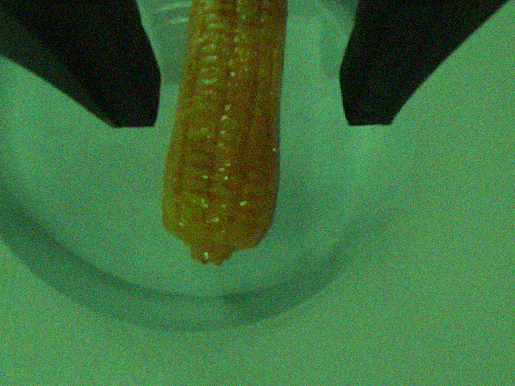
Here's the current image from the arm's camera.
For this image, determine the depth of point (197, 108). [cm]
13.0 centimetres
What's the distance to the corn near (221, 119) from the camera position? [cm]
12.9 centimetres
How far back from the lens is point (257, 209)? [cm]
12.9 centimetres
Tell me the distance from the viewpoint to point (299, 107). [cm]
17.9 centimetres
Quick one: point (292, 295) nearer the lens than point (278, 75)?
no
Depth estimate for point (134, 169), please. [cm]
16.8 centimetres
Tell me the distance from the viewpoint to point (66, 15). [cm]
7.4 centimetres
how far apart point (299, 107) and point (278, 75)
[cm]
4.2 centimetres
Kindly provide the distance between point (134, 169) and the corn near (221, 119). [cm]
5.8 centimetres
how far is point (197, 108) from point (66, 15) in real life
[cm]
5.8 centimetres
